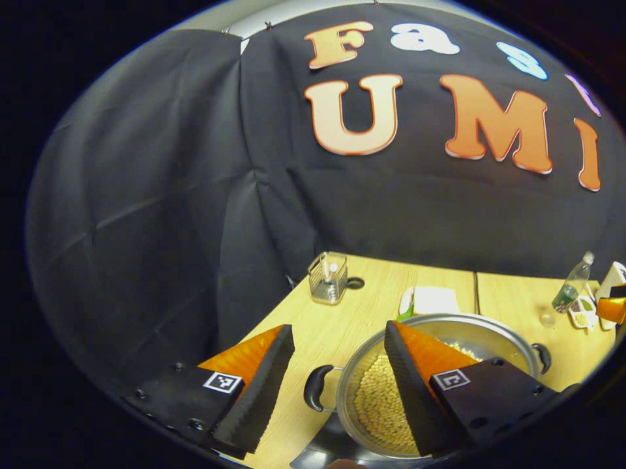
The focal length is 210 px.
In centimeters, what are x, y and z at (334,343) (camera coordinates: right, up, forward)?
(4.2, -27.9, 40.8)

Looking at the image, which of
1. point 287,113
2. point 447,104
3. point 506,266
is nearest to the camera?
point 447,104

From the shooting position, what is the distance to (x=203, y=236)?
672 millimetres

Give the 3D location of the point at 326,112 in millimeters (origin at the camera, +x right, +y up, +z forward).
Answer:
(30, 420, 529)

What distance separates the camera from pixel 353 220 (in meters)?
0.710

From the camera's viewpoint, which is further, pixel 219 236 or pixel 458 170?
pixel 219 236

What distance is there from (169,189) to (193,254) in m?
0.265

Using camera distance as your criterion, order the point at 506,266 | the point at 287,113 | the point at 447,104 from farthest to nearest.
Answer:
1. the point at 287,113
2. the point at 506,266
3. the point at 447,104

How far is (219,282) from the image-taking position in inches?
28.58

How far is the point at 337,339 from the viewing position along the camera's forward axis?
418 millimetres

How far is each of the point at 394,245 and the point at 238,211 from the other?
60.6cm

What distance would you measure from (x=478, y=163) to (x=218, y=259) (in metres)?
0.892

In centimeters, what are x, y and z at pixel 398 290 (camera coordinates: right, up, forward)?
(24.0, -18.2, 53.3)

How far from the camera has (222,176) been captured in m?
0.715

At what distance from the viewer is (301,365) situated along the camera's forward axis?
36.1 cm

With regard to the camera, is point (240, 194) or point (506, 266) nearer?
point (506, 266)

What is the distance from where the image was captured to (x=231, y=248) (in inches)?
30.42

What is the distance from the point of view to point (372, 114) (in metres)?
0.462

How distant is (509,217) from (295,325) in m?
0.649

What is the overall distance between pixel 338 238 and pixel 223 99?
2.704 ft

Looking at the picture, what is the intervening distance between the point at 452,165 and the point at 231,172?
75.1cm

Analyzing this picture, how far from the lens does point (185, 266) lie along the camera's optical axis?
0.614 meters

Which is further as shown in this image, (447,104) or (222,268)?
(222,268)
